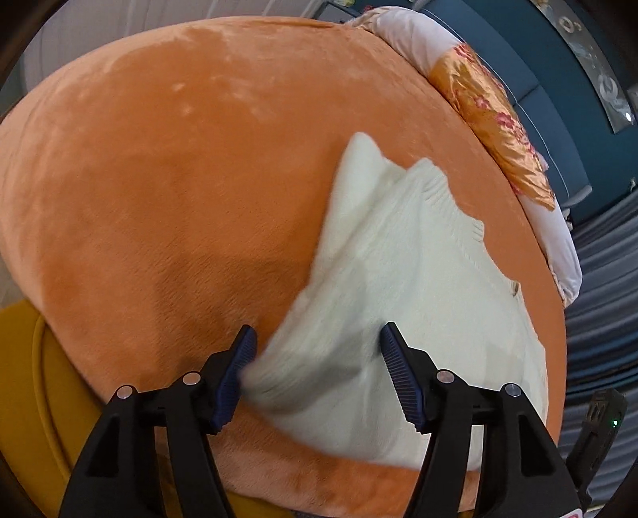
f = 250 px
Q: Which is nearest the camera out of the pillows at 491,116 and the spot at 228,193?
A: Pretty sure it's the spot at 228,193.
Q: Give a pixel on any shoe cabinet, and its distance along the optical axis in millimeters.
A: I can't tell, because I don't see any shoe cabinet.
